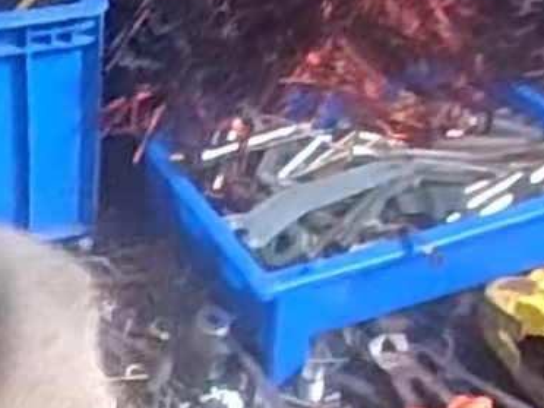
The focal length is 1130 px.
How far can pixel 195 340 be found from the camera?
2.205 ft

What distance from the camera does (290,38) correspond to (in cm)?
79.6

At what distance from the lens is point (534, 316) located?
70.6 centimetres

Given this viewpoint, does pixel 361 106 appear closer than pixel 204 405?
No

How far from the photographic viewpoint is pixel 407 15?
0.81m

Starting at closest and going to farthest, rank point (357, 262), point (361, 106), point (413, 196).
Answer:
point (357, 262) < point (413, 196) < point (361, 106)

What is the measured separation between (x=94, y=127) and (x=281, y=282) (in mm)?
190

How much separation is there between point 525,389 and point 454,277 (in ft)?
0.27

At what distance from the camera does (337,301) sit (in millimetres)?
708

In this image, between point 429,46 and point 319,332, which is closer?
point 319,332

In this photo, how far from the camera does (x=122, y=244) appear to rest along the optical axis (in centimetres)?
82.9

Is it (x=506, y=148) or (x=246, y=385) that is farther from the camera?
(x=506, y=148)

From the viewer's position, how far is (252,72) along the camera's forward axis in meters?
0.80

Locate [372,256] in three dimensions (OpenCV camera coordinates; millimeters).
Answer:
(59, 31, 682)

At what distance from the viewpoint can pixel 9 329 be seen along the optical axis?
251 millimetres

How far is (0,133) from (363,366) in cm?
27.0

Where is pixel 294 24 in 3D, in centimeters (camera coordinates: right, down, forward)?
(1.5, -12.3, 77.8)

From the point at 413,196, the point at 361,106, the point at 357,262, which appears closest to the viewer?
the point at 357,262

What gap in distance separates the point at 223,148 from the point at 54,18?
0.442 feet

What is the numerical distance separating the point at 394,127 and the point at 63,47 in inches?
9.43

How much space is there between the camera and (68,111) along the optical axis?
739mm

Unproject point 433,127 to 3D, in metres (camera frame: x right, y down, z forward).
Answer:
(0.110, -0.052, 0.792)

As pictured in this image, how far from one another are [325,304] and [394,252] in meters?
0.06
